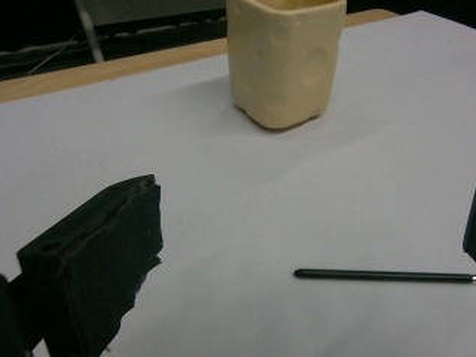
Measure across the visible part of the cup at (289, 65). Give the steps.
Actual size ≈ 9.8 cm
Edge pixels: (229, 65), (335, 65)
Size in the image = 335 - 229 = 106 px
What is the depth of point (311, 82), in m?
0.291
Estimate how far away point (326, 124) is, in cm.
33.3
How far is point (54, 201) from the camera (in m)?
0.235
